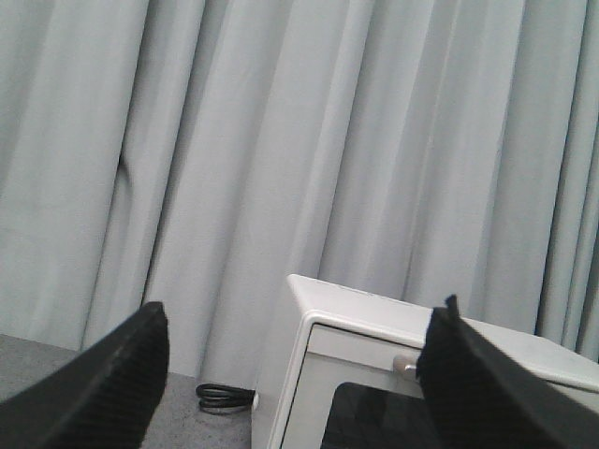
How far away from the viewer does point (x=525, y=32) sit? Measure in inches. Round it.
31
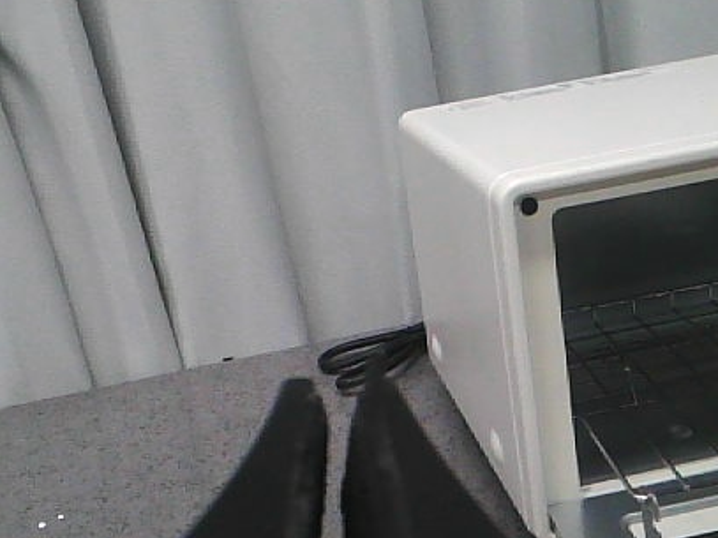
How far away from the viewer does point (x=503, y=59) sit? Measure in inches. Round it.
27
